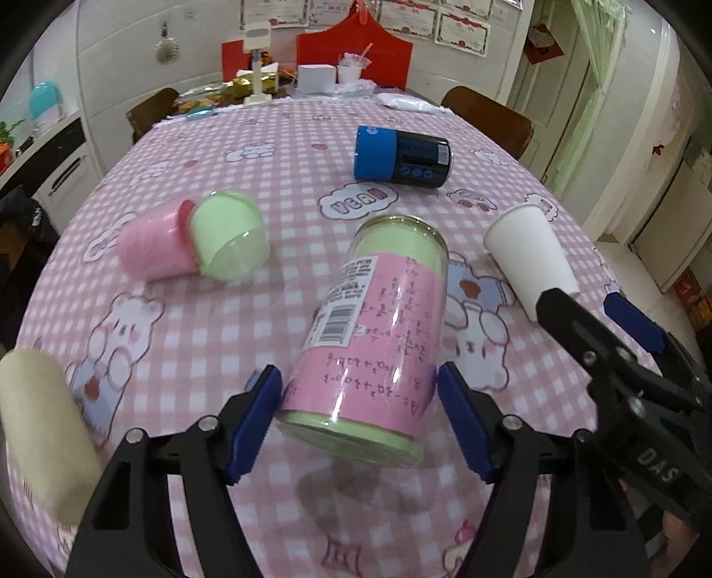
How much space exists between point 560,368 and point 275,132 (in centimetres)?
51.4

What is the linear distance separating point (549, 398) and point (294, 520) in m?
0.201

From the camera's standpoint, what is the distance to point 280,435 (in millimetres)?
142

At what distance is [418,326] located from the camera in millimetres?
118

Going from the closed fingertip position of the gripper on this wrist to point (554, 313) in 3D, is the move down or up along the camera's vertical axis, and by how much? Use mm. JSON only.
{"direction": "up", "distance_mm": 28}

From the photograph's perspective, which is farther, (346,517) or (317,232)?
(317,232)

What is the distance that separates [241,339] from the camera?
17.5 centimetres

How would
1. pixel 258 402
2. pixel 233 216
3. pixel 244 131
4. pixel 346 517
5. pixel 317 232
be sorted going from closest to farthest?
pixel 258 402 < pixel 346 517 < pixel 233 216 < pixel 317 232 < pixel 244 131

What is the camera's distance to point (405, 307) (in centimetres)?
12.0

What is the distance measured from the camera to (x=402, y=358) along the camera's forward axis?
4.18 inches

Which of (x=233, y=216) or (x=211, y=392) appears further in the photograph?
(x=233, y=216)

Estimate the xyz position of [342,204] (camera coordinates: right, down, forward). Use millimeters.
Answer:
(-17, -97, 276)

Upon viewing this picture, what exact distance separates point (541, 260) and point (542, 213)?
0.176 ft

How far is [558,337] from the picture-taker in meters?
0.088

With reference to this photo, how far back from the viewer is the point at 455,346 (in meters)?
0.190

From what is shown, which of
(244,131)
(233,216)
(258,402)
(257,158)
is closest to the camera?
(258,402)

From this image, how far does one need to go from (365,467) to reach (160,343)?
0.166 m

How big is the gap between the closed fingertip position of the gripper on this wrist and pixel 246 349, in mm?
86

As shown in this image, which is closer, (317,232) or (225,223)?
(225,223)

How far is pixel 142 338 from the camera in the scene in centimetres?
16.2

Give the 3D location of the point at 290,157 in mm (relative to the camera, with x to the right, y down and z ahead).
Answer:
(-94, -195, 337)

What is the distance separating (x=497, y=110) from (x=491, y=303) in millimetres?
776

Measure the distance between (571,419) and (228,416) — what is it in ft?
0.785

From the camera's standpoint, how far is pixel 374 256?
140 millimetres

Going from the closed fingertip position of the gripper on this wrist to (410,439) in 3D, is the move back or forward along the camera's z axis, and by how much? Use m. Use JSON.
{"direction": "back", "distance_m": 0.039}

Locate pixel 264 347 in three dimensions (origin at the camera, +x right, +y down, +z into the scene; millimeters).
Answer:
(-63, 34, 174)

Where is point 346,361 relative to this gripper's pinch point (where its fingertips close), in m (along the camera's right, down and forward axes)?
(-0.004, -0.010, -0.028)
